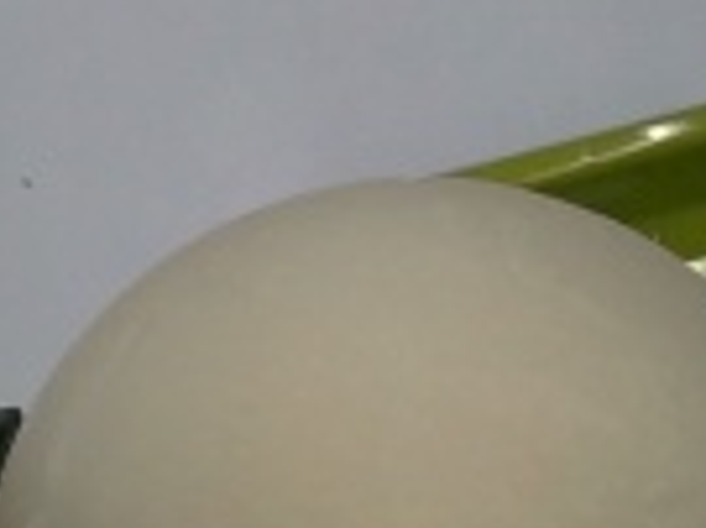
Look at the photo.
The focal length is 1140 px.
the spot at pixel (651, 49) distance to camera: 23 centimetres
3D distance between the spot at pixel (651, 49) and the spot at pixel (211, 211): 9 centimetres
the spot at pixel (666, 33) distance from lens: 24 centimetres
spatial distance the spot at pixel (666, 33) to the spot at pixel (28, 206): 13 centimetres
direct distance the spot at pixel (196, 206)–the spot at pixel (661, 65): 10 centimetres
